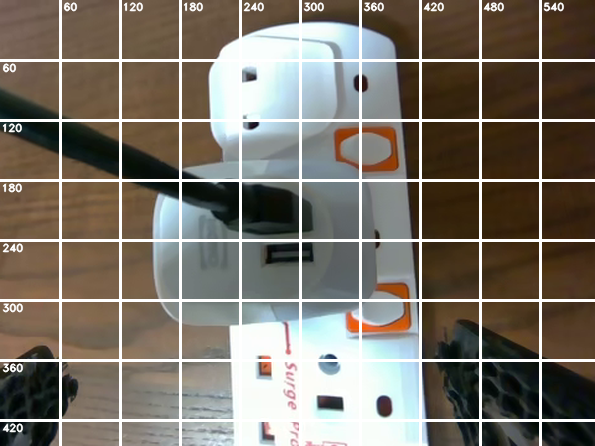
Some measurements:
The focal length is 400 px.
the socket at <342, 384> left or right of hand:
Right.
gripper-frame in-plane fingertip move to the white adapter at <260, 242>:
Right: 1 cm and up: 2 cm.
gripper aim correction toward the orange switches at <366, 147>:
Right: 4 cm and up: 4 cm.
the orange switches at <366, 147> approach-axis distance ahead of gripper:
7 cm.
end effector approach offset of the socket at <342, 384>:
3 cm.
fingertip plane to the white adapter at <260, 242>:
3 cm.
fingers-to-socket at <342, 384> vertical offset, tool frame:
Down: 4 cm.
